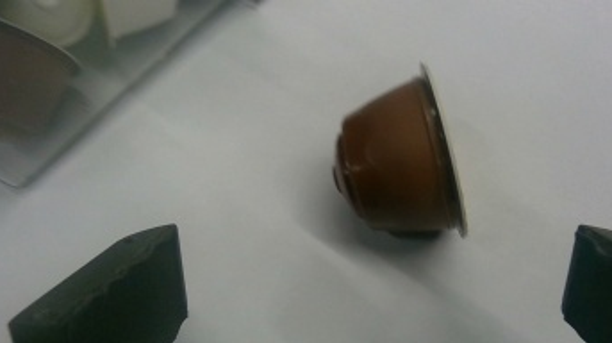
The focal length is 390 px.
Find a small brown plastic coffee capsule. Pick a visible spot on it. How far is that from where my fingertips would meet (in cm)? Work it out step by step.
Where the fingertips would meet: pixel (368, 244), depth ≈ 11.2 cm
Small brown plastic coffee capsule: pixel (398, 161), depth ≈ 10.4 cm
Forward = object depth - fingertip depth = 10.4 - 11.2 = -0.8 cm
Right of the fingertips ≈ 0.8 cm
Down from the fingertips ≈ -2.3 cm
Distance = sqrt(forward^2 + right^2 + down^2) = sqrt((-0.8)^2 + 0.8^2 + (-2.3)^2) = 2.6 cm
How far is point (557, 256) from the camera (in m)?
0.14
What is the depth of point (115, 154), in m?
0.15
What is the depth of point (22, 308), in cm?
12.4
